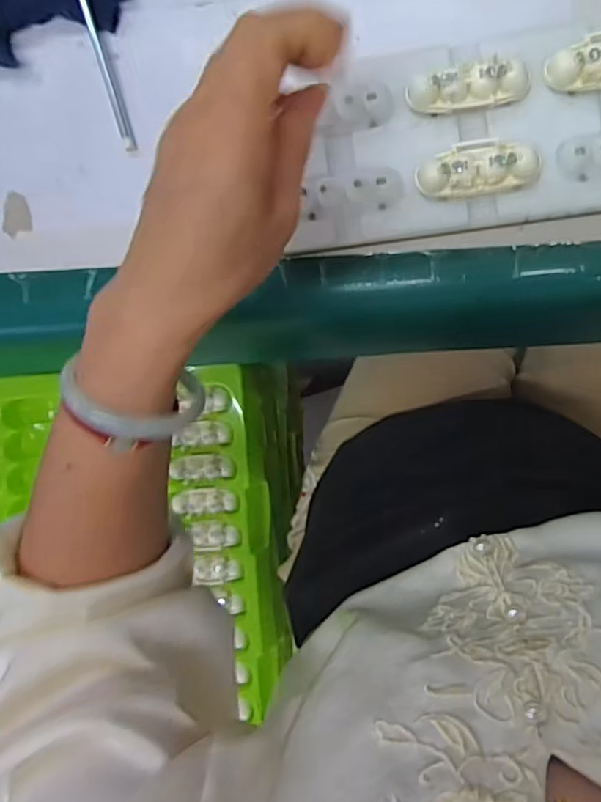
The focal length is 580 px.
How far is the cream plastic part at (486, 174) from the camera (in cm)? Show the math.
Edge pixels: (415, 179), (540, 159)
Real size ≈ 6.7 cm
Size in the image = √((540 − 415)² + (179 − 159)²) = 127 px
Depth = focal length × real size ÷ size in the image = 580 × 6.7 ÷ 127 = 30.6 cm
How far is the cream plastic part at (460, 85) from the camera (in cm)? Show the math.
Edge pixels: (405, 99), (528, 75)
Real size ≈ 6.6 cm
Size in the image = √((528 − 405)² + (99 − 75)²) = 125 px
Depth = focal length × real size ÷ size in the image = 580 × 6.6 ÷ 125 = 30.6 cm
